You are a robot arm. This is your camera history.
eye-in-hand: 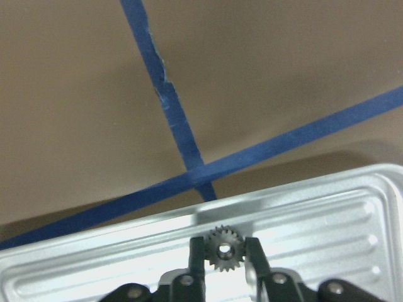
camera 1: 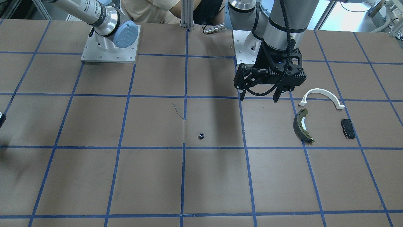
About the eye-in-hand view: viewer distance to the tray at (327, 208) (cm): 16.3
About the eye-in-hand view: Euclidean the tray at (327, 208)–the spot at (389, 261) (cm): 5.1
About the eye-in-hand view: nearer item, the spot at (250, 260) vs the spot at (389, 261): spot at (250, 260)
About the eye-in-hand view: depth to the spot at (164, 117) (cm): 15.5
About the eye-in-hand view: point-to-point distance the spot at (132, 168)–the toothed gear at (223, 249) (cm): 6.4
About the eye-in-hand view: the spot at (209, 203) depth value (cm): 15.3
